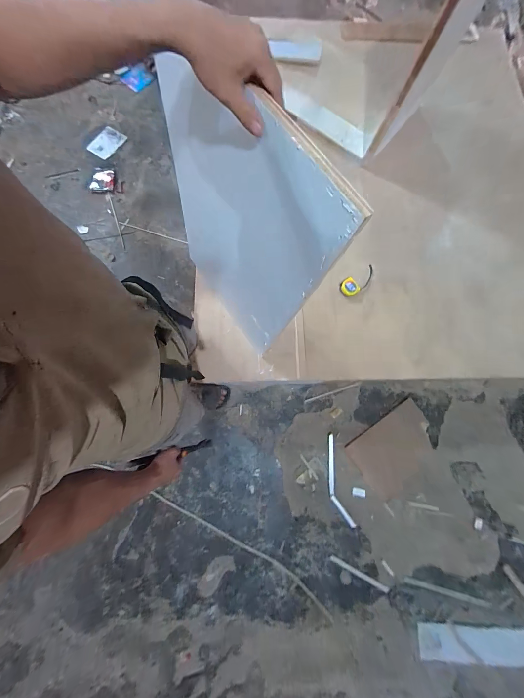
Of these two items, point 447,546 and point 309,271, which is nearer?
point 309,271

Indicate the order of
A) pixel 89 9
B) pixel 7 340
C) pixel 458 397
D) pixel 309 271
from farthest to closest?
pixel 458 397
pixel 309 271
pixel 89 9
pixel 7 340

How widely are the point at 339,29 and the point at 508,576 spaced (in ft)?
9.217

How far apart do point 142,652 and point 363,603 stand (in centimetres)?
87.9

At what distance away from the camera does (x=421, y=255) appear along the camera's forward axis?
1365 millimetres

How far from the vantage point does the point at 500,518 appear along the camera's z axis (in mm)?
1445

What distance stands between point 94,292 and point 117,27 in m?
0.281

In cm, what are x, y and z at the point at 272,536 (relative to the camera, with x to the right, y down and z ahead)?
(3.9, 79.4, 133.2)

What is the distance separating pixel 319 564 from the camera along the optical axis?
1327 millimetres

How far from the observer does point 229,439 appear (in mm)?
1359

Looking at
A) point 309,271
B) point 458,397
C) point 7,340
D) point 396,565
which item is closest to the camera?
point 7,340

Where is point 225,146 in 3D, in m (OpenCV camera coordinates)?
(-0.065, -0.355, 0.457)

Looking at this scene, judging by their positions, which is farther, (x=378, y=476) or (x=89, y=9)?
(x=378, y=476)

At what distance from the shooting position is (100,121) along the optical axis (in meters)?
1.630

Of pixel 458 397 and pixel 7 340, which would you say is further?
pixel 458 397

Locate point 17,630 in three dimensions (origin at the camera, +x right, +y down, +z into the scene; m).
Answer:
(-0.900, 1.012, 1.133)

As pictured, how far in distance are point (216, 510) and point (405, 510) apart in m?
0.823

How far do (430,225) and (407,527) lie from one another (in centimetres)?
138.1

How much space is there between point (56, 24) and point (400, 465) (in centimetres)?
166.6

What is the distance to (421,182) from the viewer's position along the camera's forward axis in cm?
135.9

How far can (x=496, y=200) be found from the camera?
1307 mm

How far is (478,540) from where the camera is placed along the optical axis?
139.3cm

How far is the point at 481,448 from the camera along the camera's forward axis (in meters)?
1.480
